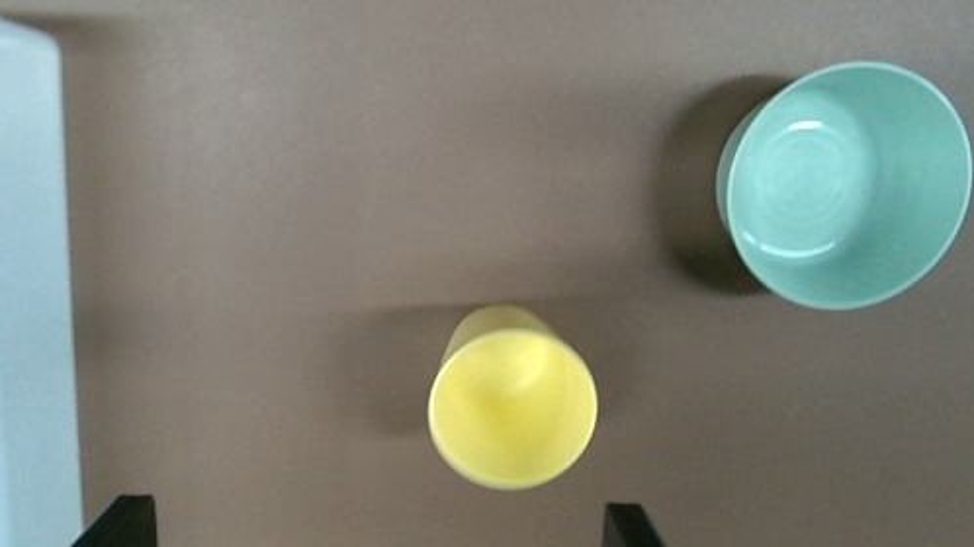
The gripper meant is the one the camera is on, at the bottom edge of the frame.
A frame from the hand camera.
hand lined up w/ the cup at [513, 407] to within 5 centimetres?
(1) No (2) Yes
1
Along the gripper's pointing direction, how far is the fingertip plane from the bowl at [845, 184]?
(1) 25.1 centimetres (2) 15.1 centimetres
1
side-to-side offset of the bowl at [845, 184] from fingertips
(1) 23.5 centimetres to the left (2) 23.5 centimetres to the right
2
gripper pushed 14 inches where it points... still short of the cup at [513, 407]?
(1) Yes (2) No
2
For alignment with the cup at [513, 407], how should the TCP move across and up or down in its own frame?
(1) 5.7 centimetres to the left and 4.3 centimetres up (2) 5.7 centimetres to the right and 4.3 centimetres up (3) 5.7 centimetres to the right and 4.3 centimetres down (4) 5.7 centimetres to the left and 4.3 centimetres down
3
